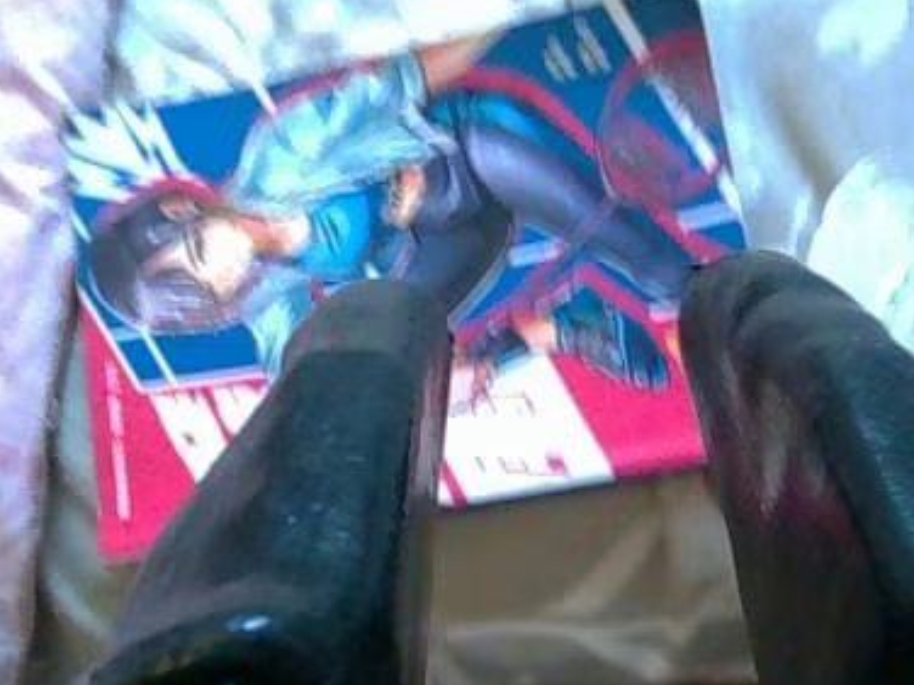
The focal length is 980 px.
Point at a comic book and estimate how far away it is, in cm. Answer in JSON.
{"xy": [528, 171], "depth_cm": 29.2}
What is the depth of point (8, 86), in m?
0.310
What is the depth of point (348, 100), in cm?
30.5
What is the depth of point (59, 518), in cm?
29.8
